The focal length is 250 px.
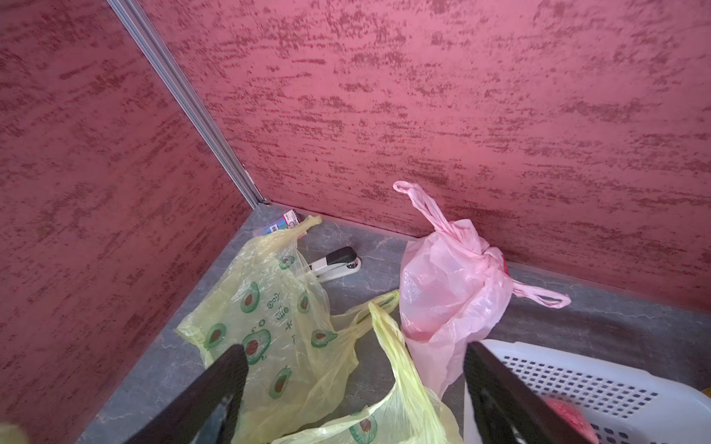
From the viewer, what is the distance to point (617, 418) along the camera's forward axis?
1.131ft

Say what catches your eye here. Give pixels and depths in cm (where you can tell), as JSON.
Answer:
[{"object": "knotted pink bag", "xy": [446, 292], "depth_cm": 38.3}, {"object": "stapler", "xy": [334, 261], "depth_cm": 55.1}, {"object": "small box", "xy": [288, 220]}]

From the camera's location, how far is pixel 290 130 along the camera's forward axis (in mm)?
531

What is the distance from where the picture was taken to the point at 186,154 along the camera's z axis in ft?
2.02

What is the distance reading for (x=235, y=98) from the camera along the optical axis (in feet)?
1.75

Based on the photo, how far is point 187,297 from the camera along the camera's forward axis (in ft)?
2.08

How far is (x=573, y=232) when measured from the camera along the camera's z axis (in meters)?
0.42

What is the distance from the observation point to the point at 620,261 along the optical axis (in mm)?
423

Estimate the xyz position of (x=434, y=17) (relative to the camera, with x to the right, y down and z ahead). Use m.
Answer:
(0.096, -0.213, 0.285)

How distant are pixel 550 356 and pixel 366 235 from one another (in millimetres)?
403

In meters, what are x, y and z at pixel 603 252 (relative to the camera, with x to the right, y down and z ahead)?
(0.429, 0.057, 0.424)

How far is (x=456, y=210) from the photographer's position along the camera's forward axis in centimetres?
49.9

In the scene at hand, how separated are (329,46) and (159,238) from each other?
1.840 feet

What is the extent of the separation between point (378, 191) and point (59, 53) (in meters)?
0.59

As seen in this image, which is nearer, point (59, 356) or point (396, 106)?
point (396, 106)

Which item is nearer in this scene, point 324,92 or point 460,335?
point 460,335

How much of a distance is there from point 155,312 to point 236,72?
1.862ft

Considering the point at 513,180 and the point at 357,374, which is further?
the point at 357,374
